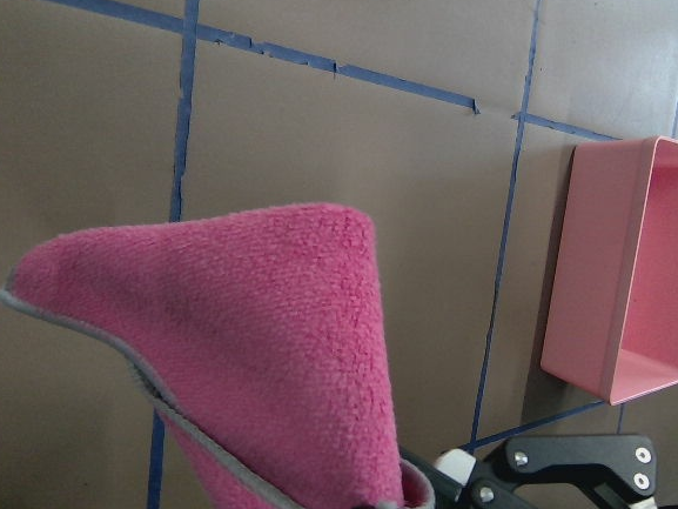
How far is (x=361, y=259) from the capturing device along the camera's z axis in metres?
0.192

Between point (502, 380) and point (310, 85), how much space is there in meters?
0.448

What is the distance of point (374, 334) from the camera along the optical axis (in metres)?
0.190

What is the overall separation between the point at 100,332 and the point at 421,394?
1.420 feet

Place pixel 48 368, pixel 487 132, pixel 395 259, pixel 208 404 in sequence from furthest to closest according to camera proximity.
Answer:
pixel 487 132
pixel 395 259
pixel 48 368
pixel 208 404

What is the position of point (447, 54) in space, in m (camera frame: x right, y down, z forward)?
(0.106, -0.195, 0.532)

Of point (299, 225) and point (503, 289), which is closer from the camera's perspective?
point (299, 225)

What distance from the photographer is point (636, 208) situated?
2.062 ft

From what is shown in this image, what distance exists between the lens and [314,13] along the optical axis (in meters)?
0.435

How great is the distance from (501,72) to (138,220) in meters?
0.412

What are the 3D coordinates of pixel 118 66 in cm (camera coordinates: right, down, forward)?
(-14.4, -12.3, 35.6)

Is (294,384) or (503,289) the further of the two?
(503,289)

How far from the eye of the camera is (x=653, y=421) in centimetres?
101.5

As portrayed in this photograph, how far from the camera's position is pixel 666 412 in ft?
3.439

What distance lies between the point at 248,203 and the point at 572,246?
1.491ft

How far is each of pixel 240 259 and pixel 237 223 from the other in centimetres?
1.6

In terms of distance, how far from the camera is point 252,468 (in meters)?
0.194

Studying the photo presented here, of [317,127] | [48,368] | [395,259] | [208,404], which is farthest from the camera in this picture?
[395,259]

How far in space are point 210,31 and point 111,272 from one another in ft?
0.775

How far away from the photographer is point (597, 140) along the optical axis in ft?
2.394

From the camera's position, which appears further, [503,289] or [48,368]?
[503,289]

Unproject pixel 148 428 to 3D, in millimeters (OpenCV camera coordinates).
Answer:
(-144, 131, 415)

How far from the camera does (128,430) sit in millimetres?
405
